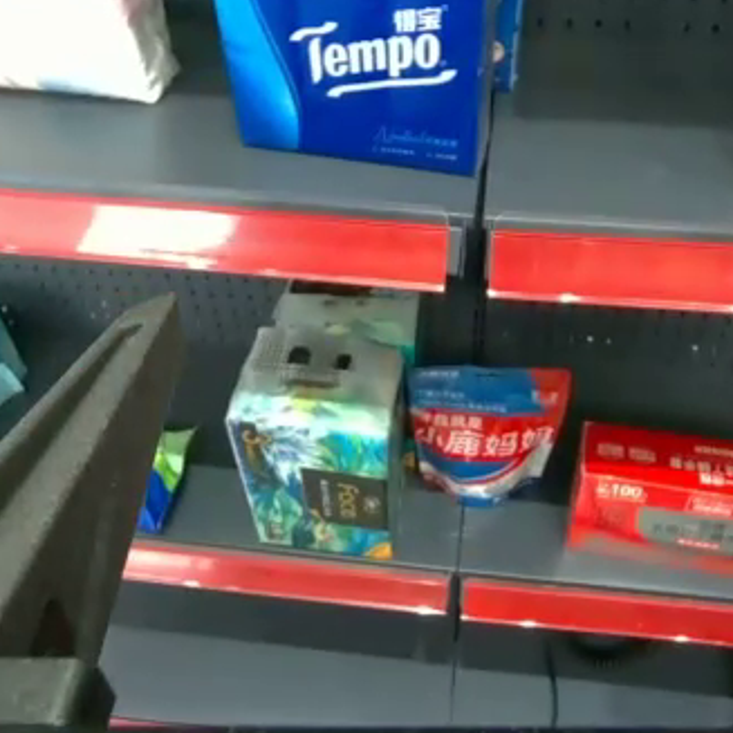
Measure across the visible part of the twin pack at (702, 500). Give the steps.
Physical size ≈ 9.9 cm
Edge pixels: (697, 547), (709, 441)
Apparent size = √((709 − 697)² + (547 − 441)²) = 107 px
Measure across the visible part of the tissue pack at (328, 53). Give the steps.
Physical size ≈ 16.2 cm
Edge pixels: (225, 53), (492, 53)
Apparent size = 492 − 225 = 267 px
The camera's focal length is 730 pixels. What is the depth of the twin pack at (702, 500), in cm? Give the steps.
Depth = focal length × physical size ÷ apparent size = 730 × 9.9 ÷ 107 = 67.5 cm
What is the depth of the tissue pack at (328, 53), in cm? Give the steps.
Depth = focal length × physical size ÷ apparent size = 730 × 16.2 ÷ 267 = 44.3 cm
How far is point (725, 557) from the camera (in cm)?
67.9
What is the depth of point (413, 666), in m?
1.027
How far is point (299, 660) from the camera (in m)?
1.038
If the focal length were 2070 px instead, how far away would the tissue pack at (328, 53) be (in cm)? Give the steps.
Depth = focal length × physical size ÷ apparent size = 2070 × 16.2 ÷ 267 = 125.6 cm
